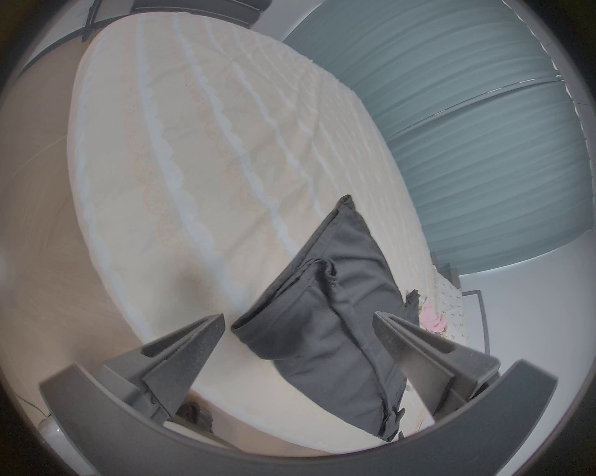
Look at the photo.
From where the picture was taken, the surface at (226, 270) is about 12.3 cm away.
From where the picture was taken, the surface at (318, 333) is about 16.1 cm away.
From where the picture was taken, the surface at (270, 241) is about 15.8 cm away.
From where the picture was taken, the surface at (172, 180) is about 10.5 cm away.
From where the picture was taken, the surface at (212, 130) is about 13.8 cm away.
From where the picture was taken, the surface at (169, 139) is about 10.5 cm away.
Measured from the camera, the surface at (297, 316) is 14.9 cm away.
